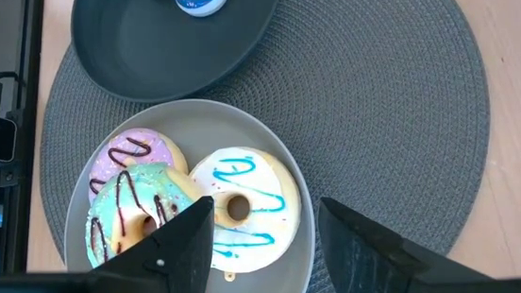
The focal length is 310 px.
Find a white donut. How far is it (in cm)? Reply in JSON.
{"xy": [239, 173], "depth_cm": 19.9}
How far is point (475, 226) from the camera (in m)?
0.186
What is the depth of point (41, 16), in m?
0.342
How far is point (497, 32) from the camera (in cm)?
20.2
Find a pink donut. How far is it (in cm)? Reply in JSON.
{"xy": [139, 146], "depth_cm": 22.5}
